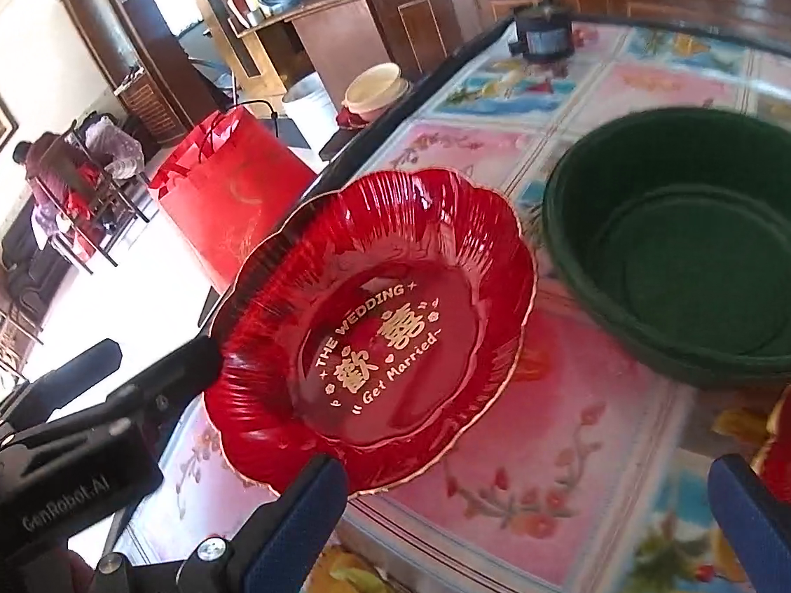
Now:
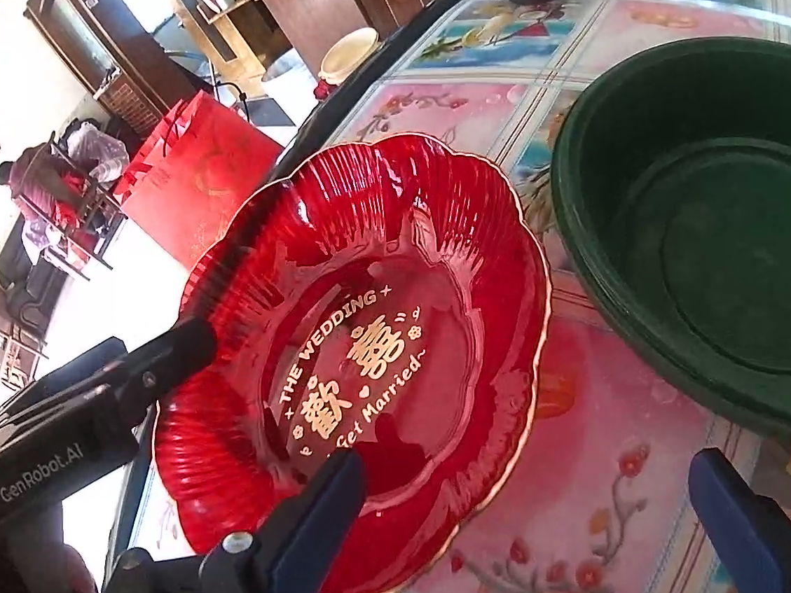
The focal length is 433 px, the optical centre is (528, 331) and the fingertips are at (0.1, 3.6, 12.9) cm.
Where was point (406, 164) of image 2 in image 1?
[438, 190]
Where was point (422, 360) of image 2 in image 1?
[438, 337]
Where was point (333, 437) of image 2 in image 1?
[360, 392]
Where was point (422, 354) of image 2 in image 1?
[438, 332]
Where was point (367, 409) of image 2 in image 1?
[391, 371]
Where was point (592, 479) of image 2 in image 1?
[559, 426]
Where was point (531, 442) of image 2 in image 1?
[510, 396]
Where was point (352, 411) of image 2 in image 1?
[378, 372]
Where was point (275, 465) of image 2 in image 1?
[308, 413]
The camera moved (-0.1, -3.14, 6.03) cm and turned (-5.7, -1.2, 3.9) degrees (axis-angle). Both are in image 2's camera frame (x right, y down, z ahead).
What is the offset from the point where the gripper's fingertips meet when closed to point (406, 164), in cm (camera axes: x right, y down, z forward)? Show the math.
Match in image 1: (438, 190)
Lens distortion: too large to triangulate
Depth by eye ≈ 18.0 cm
Right of the camera ≈ -5.5 cm
Down from the camera ≈ -7.6 cm
Offset = (right, down, depth) - fingertips = (-5.5, -7.6, 18.0) - (0.1, 3.6, 12.9) = (-5.6, -11.2, 5.1) cm
Between the fingers? no
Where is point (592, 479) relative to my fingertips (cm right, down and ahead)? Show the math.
Match in image 1: (559, 426)
Lens distortion: small
Without the rotation = (559, 426) rotated by (5.7, 1.2, -3.9) degrees = (572, 379)
Shift in y = 379 - 479 = -100 px
Pixels from centre = 379 - 331 = 48 px
Depth = (focal length * move down - pixels from centre * move ahead) / shift = (433 * (-3.14) - 48 * 6.03) / (-100) = (-1359.62 - 289.44) / (-100) = -1649.06 / (-100) = 16.5 cm
Right of the camera ≈ 2.6 cm
Down from the camera ≈ 5.9 cm
Offset = (right, down, depth) - fingertips = (2.6, 5.9, 16.5) - (0.1, 3.6, 12.9) = (2.5, 2.3, 3.6) cm
Between the fingers? no
